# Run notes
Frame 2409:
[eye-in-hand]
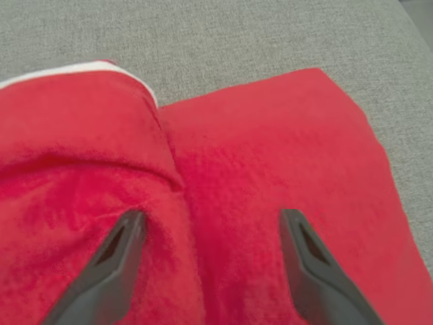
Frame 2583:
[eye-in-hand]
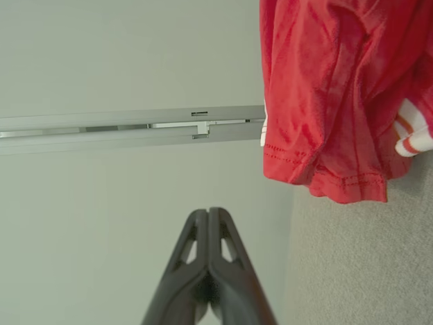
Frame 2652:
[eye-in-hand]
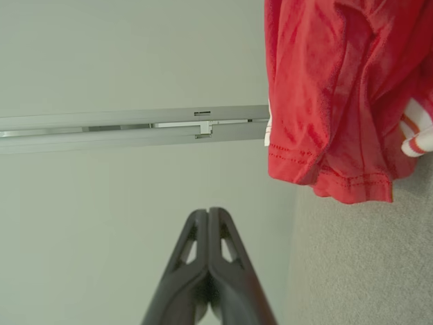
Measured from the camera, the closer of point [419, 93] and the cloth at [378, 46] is the cloth at [378, 46].
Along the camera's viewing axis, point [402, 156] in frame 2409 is 6.7 in out.
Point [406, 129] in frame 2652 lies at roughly 6.7 in from the camera.
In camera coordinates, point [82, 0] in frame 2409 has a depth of 7.2 in.
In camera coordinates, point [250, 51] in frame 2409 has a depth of 7.2 in.
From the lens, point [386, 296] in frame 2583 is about 8.4 in away.
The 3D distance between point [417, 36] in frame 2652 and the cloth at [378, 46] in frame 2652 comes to 0.8 in.
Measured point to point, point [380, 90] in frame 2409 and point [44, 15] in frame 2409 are 6.9 in apart.
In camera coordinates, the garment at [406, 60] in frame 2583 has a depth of 6.0 in.
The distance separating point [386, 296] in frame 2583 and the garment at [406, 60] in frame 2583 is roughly 5.6 in.
